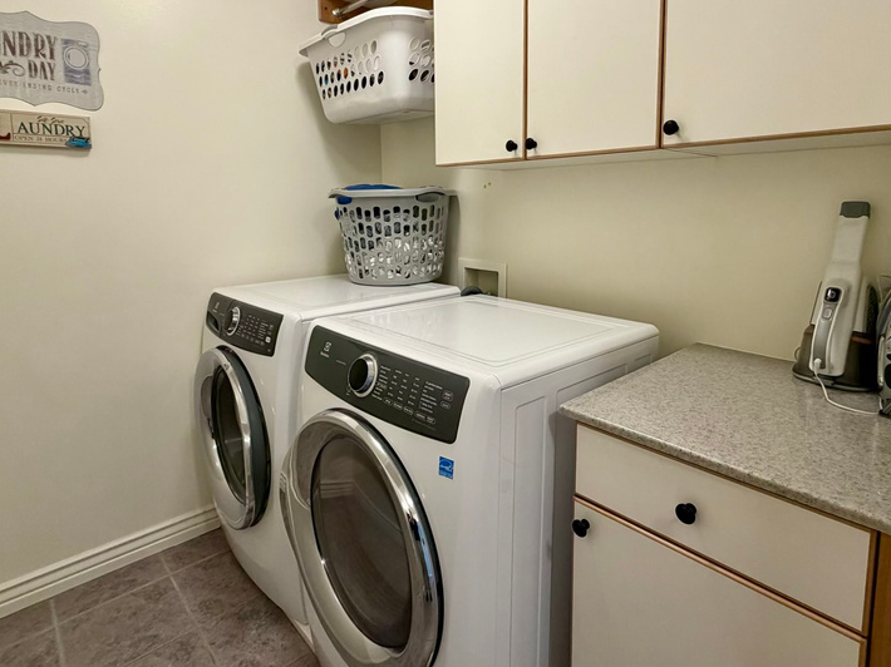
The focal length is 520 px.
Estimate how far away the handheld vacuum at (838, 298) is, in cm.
110.0
